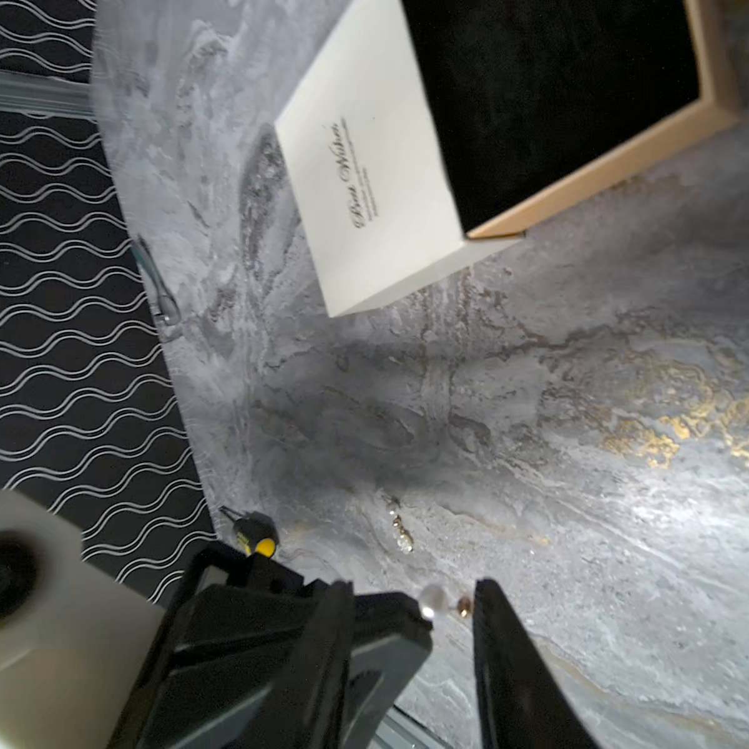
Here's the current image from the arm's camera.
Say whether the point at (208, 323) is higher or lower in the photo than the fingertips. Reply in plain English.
The point at (208, 323) is higher in the photo.
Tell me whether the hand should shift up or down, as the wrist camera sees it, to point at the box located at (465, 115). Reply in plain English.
Up, as the camera sees it.
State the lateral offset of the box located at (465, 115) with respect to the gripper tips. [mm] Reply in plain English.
About 15 mm right, I think.
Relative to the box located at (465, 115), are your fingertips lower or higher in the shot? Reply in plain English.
The fingertips are lower in the shot.
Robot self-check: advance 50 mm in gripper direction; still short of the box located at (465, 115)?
Yes.
